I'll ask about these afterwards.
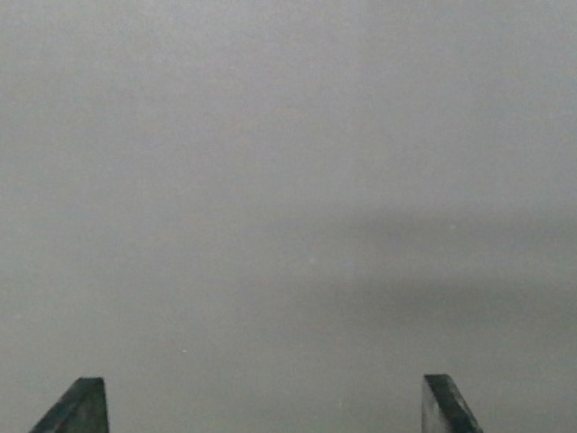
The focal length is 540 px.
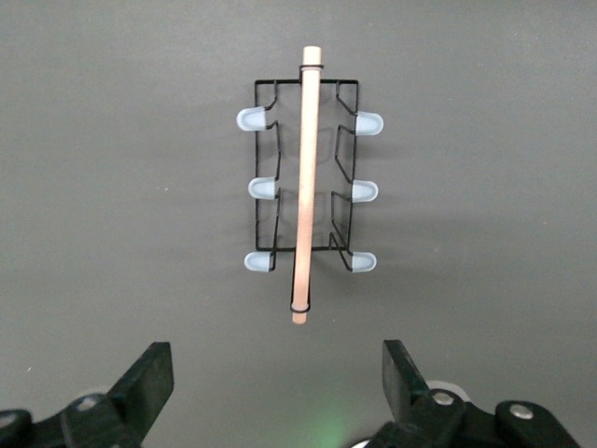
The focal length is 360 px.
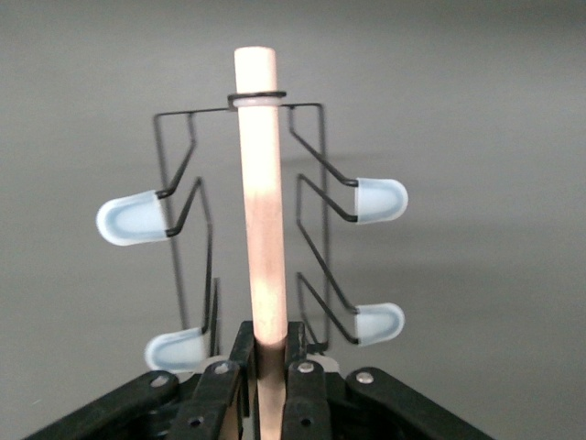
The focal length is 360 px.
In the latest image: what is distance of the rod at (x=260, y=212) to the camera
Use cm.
I'd say 13.0 cm.
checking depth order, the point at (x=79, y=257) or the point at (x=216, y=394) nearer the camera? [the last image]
The point at (x=216, y=394) is nearer.
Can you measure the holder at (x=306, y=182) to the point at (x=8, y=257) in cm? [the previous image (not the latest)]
About 47.4 cm, straight-line.
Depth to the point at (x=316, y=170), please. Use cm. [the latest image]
52.8 cm.
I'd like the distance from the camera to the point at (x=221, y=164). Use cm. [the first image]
It's roughly 57.3 cm from the lens.
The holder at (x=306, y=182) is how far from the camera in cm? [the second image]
Looks like 32.0 cm.
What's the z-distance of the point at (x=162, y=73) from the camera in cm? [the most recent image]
50.4 cm, roughly.
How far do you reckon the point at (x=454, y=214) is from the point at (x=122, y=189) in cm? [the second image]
Somewhere around 46.0 cm.
